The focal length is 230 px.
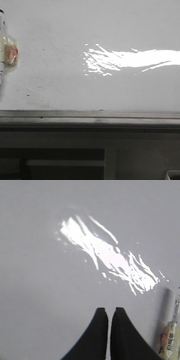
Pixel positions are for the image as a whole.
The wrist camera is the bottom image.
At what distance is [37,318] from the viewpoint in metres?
0.215

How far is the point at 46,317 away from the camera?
218 millimetres

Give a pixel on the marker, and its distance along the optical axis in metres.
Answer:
(177, 324), 0.265 metres

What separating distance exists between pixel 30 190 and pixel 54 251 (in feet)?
0.201

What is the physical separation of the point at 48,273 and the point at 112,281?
70 mm

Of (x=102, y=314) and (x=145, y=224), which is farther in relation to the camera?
(x=145, y=224)

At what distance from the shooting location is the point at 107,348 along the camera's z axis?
9.2 cm

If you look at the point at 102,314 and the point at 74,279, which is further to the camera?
the point at 74,279

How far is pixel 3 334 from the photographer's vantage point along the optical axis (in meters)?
0.201

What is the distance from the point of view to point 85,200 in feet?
0.804

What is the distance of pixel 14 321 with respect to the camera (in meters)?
0.206

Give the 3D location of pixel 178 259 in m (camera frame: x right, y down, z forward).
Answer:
(0.117, -0.014, 0.293)

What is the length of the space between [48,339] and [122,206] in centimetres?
16.3

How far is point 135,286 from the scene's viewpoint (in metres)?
0.262

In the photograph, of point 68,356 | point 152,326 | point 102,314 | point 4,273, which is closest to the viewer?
point 68,356

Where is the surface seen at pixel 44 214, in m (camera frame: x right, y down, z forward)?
(-0.044, -0.054, 0.227)

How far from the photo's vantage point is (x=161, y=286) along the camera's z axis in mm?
277

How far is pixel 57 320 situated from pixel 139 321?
9.5 cm
